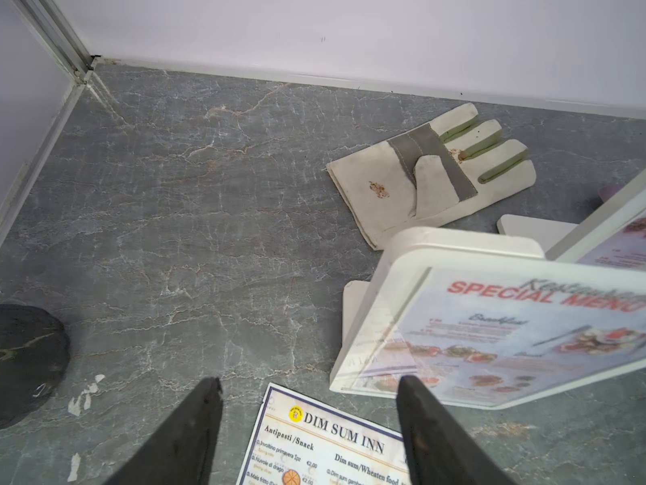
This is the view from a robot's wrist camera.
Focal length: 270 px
With respect to the fingers, the red SPECIAL MENU sheet @ x=495, y=337 is located on the right.
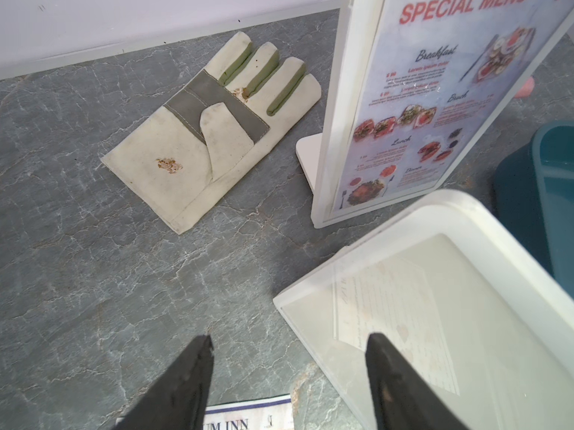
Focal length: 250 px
With respect to the fingers, the DIM SUM INN menu @ x=458, y=38 is located on the right.
